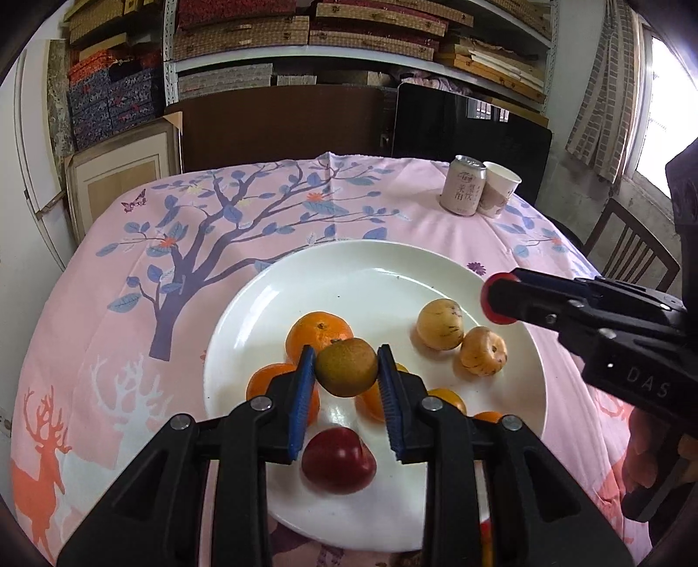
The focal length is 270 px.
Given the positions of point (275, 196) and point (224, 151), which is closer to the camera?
point (275, 196)

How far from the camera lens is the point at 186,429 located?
61 millimetres

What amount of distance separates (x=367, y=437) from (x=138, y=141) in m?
1.201

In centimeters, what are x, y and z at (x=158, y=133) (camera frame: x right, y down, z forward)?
(-72.4, -59.6, 72.1)

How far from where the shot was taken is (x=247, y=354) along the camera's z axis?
18.2 centimetres

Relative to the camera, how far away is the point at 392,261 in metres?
0.261

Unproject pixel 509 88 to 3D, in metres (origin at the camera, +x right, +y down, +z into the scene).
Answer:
(0.826, -1.000, 0.878)

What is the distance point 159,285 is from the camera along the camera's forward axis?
0.794 feet

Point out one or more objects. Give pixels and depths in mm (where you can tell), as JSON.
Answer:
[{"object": "brown fruit", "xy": [347, 367], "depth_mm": 110}, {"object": "plate", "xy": [244, 332], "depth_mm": 190}, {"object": "window", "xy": [662, 100]}]

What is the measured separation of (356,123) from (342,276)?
959mm

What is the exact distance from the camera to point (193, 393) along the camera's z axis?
0.557ft

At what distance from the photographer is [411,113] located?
2.904 ft

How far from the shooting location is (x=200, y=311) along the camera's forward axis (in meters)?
0.226

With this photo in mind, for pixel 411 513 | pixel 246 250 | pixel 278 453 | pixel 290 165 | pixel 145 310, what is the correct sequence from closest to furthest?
pixel 278 453, pixel 411 513, pixel 145 310, pixel 246 250, pixel 290 165

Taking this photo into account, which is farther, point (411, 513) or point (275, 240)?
point (275, 240)

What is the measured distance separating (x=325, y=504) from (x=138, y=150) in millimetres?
1212

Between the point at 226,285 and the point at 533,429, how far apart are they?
0.296m

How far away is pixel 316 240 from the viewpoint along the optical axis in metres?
0.318
